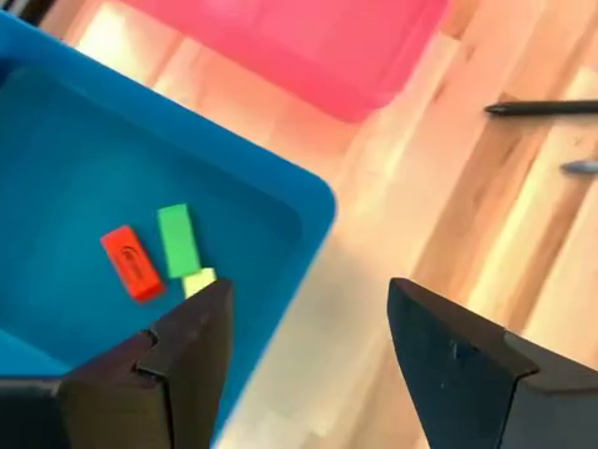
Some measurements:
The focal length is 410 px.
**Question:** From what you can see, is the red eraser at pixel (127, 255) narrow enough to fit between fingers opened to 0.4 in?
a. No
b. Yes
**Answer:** a.

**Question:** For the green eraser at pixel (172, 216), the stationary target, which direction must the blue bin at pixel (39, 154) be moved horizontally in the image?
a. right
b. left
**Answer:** a.

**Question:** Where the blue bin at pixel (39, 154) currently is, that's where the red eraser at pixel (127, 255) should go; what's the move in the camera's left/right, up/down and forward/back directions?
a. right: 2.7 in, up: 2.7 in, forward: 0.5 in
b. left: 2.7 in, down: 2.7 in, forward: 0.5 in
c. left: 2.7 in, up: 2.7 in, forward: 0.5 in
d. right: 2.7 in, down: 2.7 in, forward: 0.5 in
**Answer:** c.

